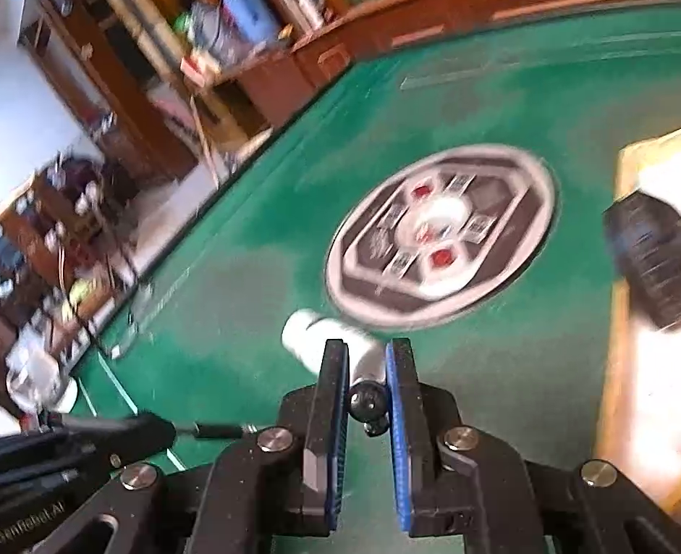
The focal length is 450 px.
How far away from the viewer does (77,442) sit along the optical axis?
189 mm

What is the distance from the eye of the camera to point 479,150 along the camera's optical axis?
1.241 feet

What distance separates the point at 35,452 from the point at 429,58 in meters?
0.67

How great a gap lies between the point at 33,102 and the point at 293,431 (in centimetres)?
522.6

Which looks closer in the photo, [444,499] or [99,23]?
[444,499]

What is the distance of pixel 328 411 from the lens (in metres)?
0.09

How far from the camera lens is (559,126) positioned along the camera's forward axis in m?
0.34

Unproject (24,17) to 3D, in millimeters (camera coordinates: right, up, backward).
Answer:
(-3398, 2566, -3172)

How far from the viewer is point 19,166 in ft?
12.11

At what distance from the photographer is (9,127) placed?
3578 millimetres

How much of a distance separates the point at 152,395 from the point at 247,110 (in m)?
2.10

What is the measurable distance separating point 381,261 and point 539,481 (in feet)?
0.92

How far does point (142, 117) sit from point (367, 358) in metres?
3.96

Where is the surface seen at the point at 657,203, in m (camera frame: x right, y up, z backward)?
(0.151, 0.032, -0.171)

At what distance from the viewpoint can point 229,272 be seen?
46.8 cm

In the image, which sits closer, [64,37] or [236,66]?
[236,66]

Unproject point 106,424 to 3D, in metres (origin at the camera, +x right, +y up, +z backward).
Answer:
(-0.124, -0.080, -0.204)

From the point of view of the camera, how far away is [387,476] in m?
0.22

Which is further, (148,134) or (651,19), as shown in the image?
(148,134)

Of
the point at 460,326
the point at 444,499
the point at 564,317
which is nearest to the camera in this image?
the point at 444,499

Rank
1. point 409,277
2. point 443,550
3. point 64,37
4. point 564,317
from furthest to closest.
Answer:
point 64,37 > point 409,277 > point 564,317 > point 443,550

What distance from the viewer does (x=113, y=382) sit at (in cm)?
44.6

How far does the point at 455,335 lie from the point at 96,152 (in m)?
4.68
